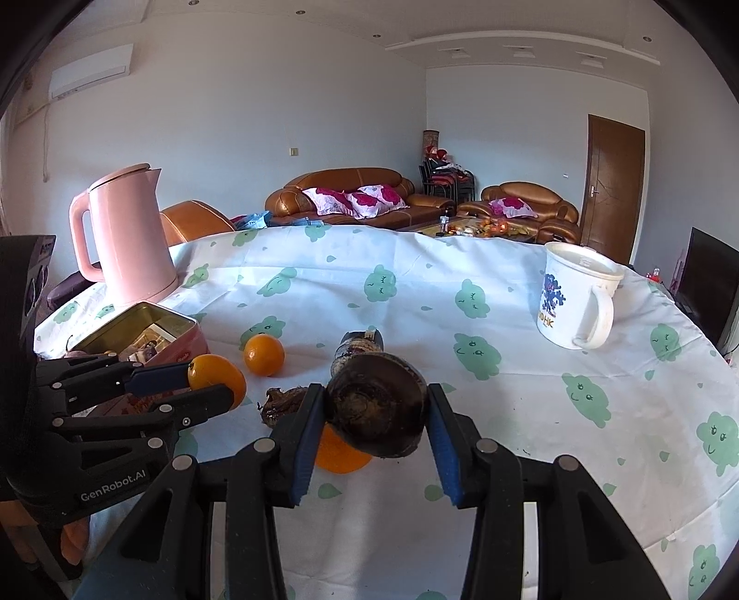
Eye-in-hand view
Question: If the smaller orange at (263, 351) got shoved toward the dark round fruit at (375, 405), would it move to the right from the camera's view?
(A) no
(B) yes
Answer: (B) yes

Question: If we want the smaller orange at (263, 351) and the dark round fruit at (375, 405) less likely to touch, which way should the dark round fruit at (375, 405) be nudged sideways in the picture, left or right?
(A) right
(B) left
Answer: (A) right

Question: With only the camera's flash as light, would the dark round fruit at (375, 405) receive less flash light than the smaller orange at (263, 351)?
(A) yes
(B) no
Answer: (B) no

